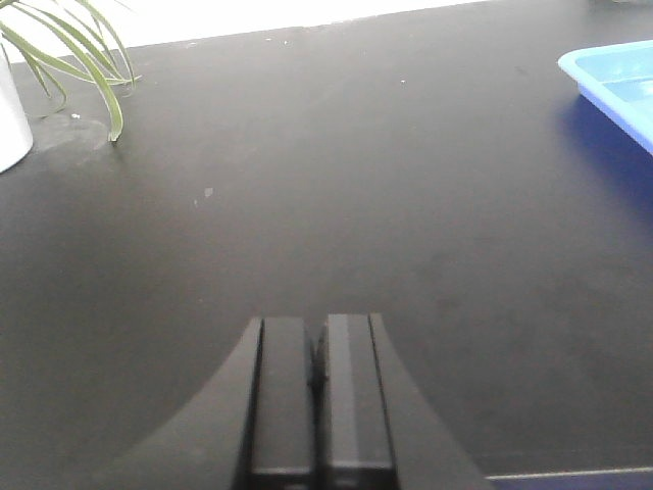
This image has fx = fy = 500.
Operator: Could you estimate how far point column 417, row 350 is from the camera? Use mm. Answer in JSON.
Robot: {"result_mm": 268}
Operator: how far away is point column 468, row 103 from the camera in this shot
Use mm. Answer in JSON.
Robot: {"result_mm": 500}
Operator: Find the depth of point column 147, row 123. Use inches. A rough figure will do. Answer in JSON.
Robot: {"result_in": 23}
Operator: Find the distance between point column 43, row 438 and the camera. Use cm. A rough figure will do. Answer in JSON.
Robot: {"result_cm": 26}
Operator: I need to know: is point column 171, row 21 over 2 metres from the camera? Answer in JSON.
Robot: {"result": false}
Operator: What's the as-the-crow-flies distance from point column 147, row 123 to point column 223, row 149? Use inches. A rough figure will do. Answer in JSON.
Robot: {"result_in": 5}
